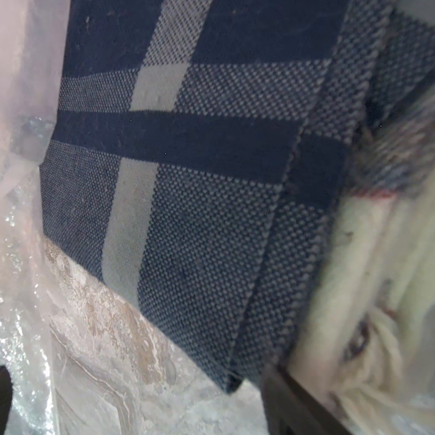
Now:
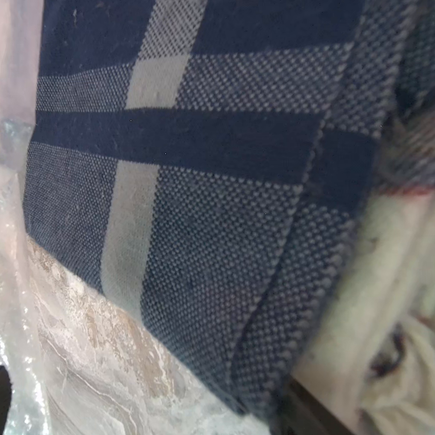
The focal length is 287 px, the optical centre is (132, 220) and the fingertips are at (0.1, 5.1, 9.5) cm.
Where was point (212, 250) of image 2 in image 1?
[202, 242]
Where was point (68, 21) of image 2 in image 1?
[81, 27]
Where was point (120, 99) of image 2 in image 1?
[125, 102]
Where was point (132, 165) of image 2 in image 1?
[134, 162]
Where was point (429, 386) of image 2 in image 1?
[390, 371]
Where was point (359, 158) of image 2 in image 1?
[332, 161]
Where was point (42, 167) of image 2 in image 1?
[52, 162]
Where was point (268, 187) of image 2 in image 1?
[252, 186]
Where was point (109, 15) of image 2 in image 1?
[119, 23]
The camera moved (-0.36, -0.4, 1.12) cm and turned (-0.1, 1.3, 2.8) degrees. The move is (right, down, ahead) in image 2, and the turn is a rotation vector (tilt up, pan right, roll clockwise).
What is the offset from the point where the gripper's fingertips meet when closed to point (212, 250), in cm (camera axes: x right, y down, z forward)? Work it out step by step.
Match in image 1: (202, 242)
Lens distortion: small
Without the rotation = (202, 242) rotated by (0.1, -1.3, -2.8) degrees = (196, 238)
Shift in x = 196 - 212 = -16 px
Pixels from centre = 196 - 132 = 64 px
Depth = (focal length * move right - pixels from centre * move ahead) / shift = (287 * (-0.36) - 64 * 1.12) / (-16) = (-103.32 - 71.68) / (-16) = -175 / (-16) = 10.9 cm
Right of the camera ~ 3.1 cm
Down from the camera ~ 1.0 cm
Offset = (right, down, depth) - fingertips = (3.1, 1.0, 10.9) - (0.1, 5.1, 9.5) = (3.0, -4.1, 1.4) cm
Between the fingers? no
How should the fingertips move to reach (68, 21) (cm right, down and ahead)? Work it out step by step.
Match in image 1: (81, 27)
Lens distortion: small
Without the rotation = (81, 27) rotated by (0.1, -1.3, -2.8) degrees = (65, 28)
Shift in y = 28 - 21 = 7 px, too small to triangulate
Depth by eye ~ 17.3 cm
Right of the camera ~ -3.9 cm
Down from the camera ~ -11.2 cm
Offset = (right, down, depth) - fingertips = (-3.9, -11.2, 17.3) - (0.1, 5.1, 9.5) = (-4.0, -16.3, 7.8) cm
Between the fingers? no
